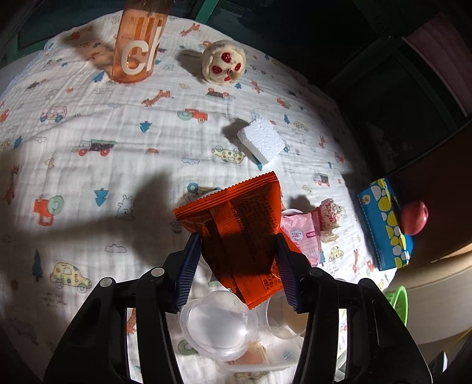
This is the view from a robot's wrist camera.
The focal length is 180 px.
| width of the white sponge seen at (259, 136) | 5.9 cm |
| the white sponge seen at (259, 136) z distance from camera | 24.9 cm |
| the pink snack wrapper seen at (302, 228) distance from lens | 21.5 cm |
